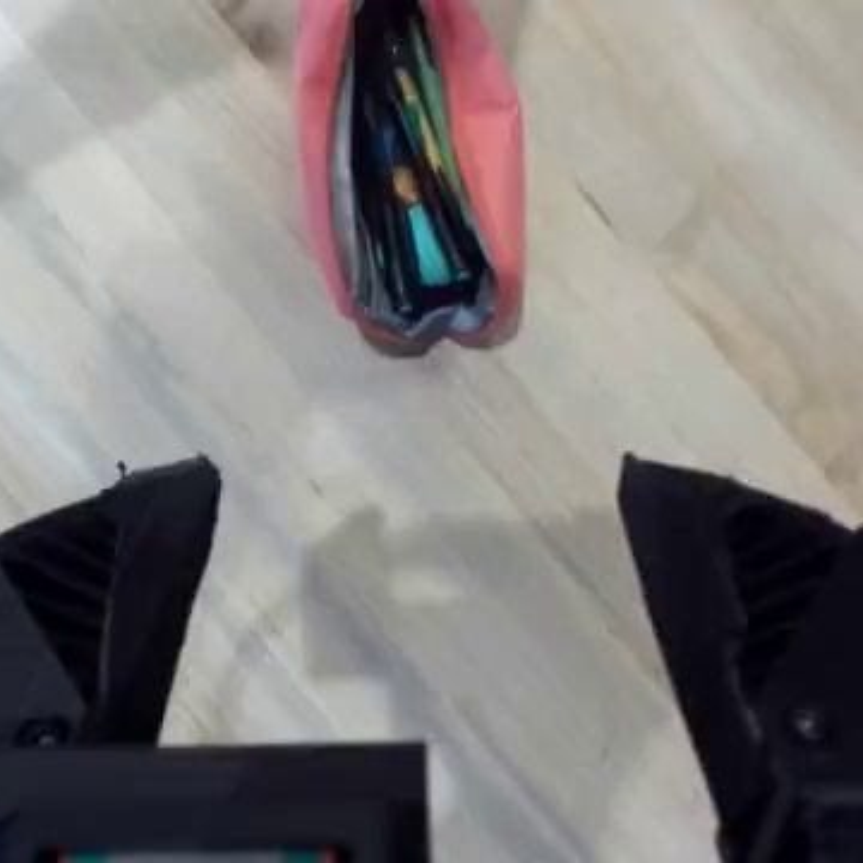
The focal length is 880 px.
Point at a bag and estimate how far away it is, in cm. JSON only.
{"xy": [411, 140], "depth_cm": 43.3}
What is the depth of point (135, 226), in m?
0.472
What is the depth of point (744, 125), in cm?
47.0
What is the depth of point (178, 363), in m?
0.467
